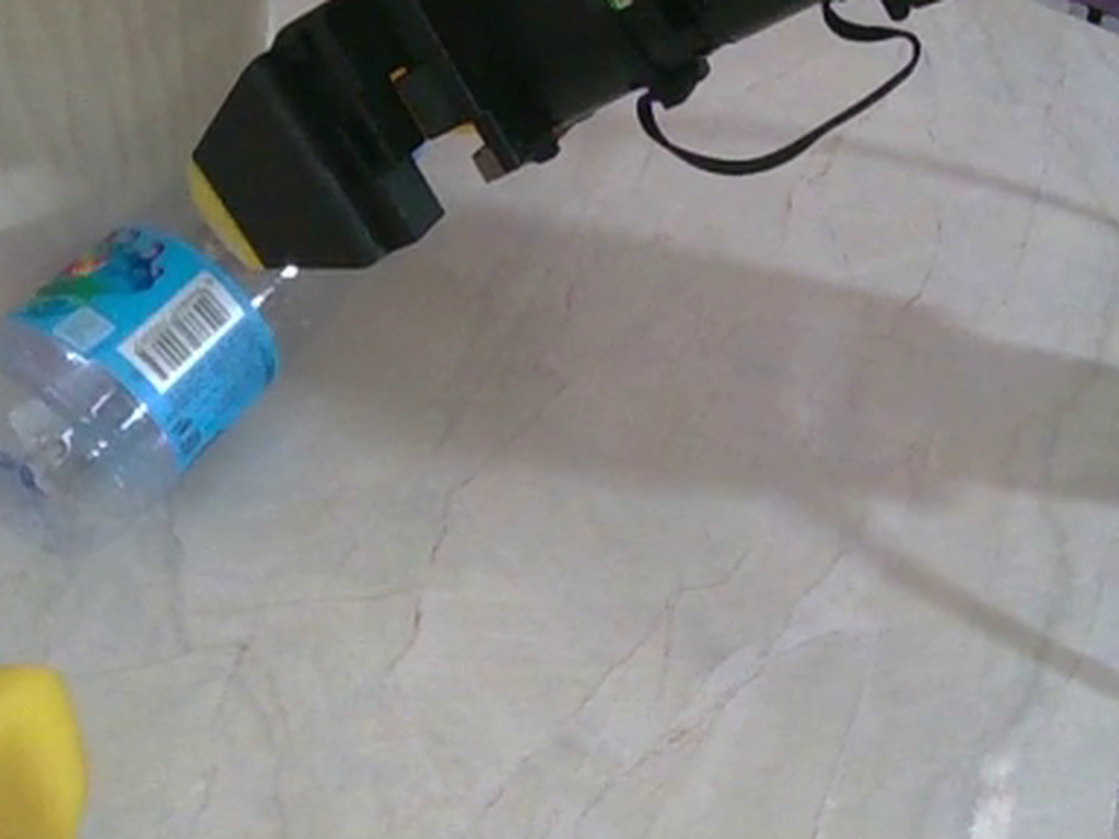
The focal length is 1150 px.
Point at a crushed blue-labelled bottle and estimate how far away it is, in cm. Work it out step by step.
Position in the image: (86, 404)
Endpoints: (48, 283), (214, 443)
Apparent size = sqrt((214 - 48)^2 + (443 - 283)^2) = 231 px
True size ≈ 6.9 cm
Distance from the camera = focal length * true size / apparent size = 1150 * 6.9 / 231 = 34.4 cm
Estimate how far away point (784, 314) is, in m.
0.471
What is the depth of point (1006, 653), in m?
0.402
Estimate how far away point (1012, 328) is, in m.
0.488
